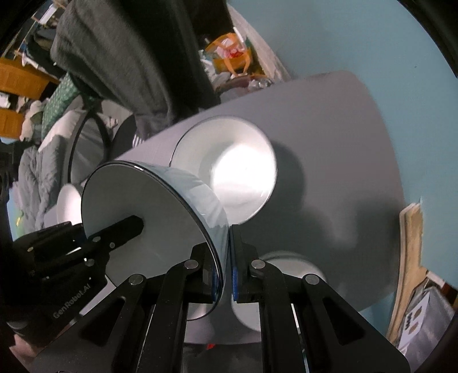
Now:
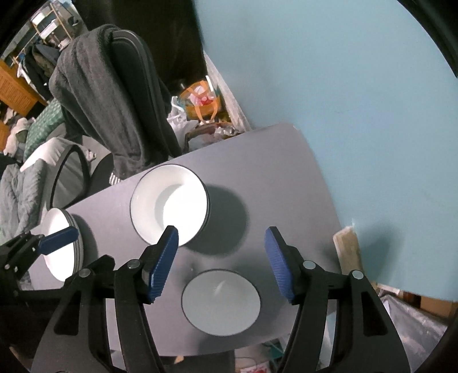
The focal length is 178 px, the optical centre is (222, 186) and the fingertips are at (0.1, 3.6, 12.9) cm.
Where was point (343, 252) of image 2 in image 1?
[409, 234]
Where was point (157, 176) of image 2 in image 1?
[203, 133]
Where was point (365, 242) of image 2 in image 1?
[430, 224]
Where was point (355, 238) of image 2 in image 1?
[421, 217]
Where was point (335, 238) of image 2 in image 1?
[401, 217]
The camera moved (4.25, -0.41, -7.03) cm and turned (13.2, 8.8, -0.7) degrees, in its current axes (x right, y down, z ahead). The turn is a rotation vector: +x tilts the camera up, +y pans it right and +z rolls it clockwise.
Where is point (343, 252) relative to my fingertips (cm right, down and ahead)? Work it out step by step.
In image 1: (409, 234)
Lens distortion: too large to triangulate
Depth ≈ 21.8 cm
Right of the camera ≈ 19.1 cm
Down from the camera ≈ 10.4 cm
From the fingertips = (right, down, depth) - fingertips = (19.1, 10.4, 21.8) - (0.1, 3.6, 12.9) = (19.0, 6.8, 8.9) cm
Between the fingers? no
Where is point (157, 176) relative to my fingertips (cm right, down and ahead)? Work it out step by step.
In image 1: (203, 133)
Lens distortion: too large to triangulate
Depth ≈ 25.0 cm
Right of the camera ≈ -9.6 cm
Down from the camera ≈ -1.5 cm
From the fingertips = (right, down, depth) - fingertips = (-9.6, -1.5, 25.0) - (0.1, 3.6, 12.9) = (-9.7, -5.1, 12.1) cm
Between the fingers? no
